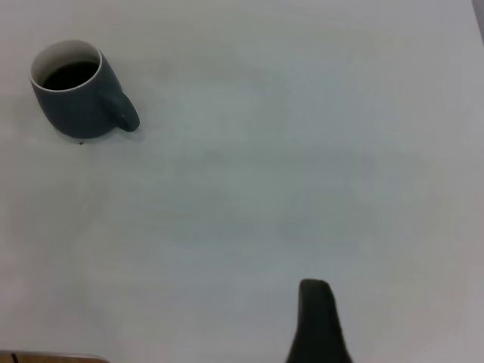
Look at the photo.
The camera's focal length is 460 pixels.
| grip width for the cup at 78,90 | 3.7in. |
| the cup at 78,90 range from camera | 19.7in. |
